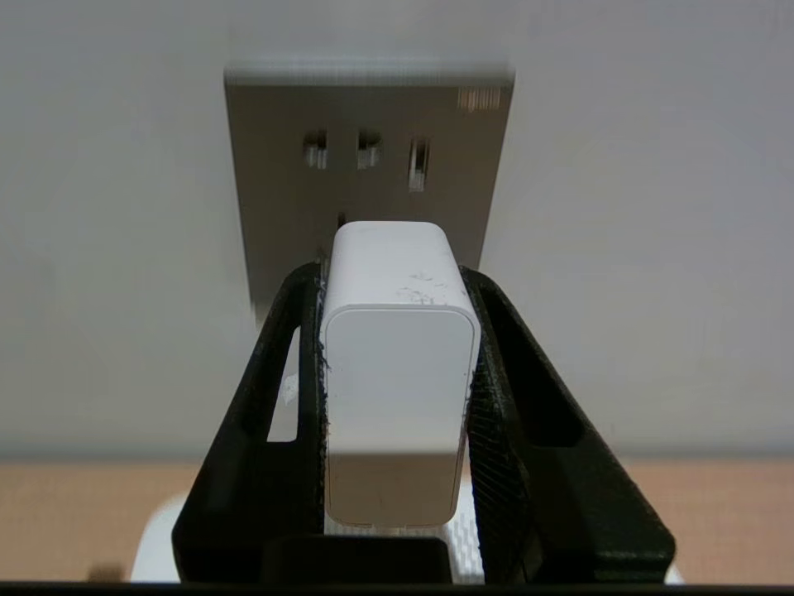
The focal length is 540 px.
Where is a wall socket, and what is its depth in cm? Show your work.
Location: (365, 143)
Edge pixels: (237, 195), (498, 164)
Size in pixels = √((498 − 237)² + (195 − 164)²) = 263 px
Real size ≈ 7.9 cm
Distance = focal length × real size / size in pixels = 540 × 7.9 / 263 = 16.2 cm
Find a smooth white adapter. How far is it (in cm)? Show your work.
Location: (399, 325)
Edge pixels: (325, 374), (472, 374)
Size in pixels = 472 − 325 = 147 px
Real size ≈ 2.5 cm
Distance = focal length × real size / size in pixels = 540 × 2.5 / 147 = 9.2 cm
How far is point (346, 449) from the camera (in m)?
0.098
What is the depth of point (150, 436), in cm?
23.3
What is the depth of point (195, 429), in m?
0.233
